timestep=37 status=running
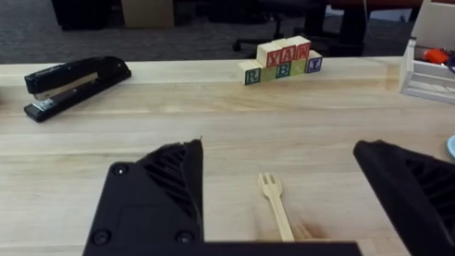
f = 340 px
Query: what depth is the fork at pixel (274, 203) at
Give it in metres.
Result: 0.37 meters, roughly.
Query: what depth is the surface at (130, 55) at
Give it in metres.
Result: About 2.64 meters from the camera.
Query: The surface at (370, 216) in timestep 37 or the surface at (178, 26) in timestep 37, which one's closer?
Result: The closer one is the surface at (370, 216) in timestep 37.
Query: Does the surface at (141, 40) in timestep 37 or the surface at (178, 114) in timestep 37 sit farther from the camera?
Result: The more distant is the surface at (141, 40) in timestep 37.
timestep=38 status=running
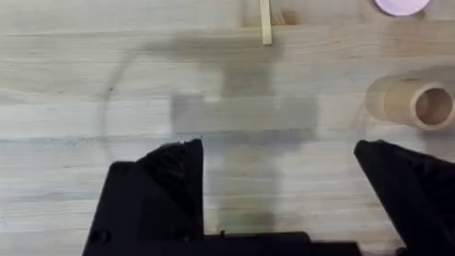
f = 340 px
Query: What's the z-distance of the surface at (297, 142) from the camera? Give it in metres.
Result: Around 0.47 meters.
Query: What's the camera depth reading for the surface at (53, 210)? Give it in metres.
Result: About 0.46 meters.
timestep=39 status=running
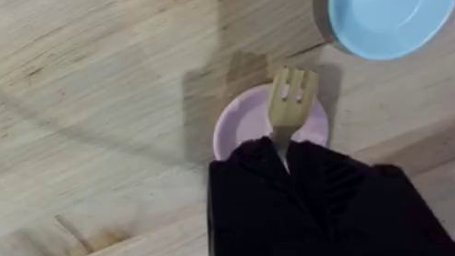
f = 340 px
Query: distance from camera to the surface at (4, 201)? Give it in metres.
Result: Somewhere near 0.23 meters.
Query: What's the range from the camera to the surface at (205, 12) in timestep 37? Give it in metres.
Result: Somewhere near 3.38 meters.
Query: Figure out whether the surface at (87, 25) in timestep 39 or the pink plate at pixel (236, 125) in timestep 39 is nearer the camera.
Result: The surface at (87, 25) in timestep 39 is the nearer one.
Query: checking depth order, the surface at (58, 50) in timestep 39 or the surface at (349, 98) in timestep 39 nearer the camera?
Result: I'd say the surface at (58, 50) in timestep 39.
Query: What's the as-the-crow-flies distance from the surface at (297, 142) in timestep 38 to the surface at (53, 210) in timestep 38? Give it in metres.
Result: It comes to 0.36 meters.
